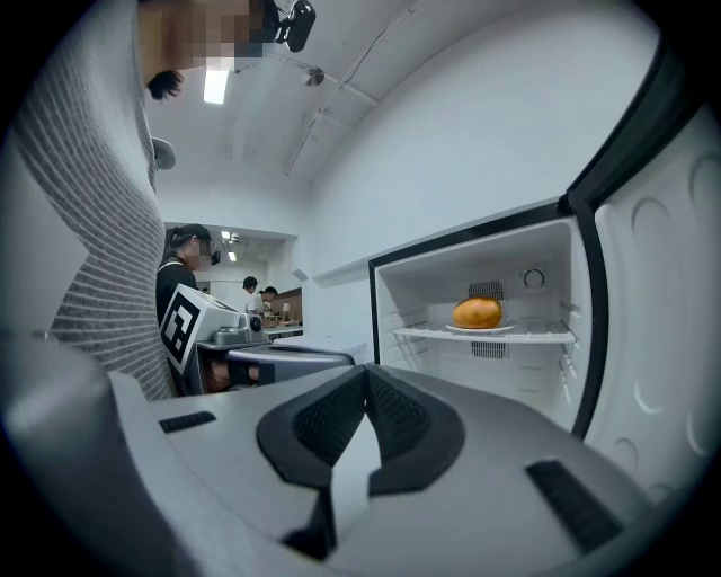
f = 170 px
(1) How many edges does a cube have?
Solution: 12 edges
(2) Where along the depth axis is the spot at pixel x=241, y=374, counting from the camera? Give it in m. Answer in JSON.
Solution: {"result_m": 0.11}
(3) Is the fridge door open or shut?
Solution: It's open.
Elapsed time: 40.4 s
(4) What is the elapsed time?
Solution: 40.4 s
(5) How distant is the spot at pixel x=241, y=374 from the small pale plate @ x=479, y=329? Give it in m. Answer in JSON.
Solution: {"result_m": 0.34}
(6) Judging by depth only, is the small pale plate @ x=479, y=329 nearer to the viewer than the spot at pixel x=237, y=198? Answer in JSON.
Solution: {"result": true}
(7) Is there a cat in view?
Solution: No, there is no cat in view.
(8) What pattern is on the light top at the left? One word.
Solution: Striped
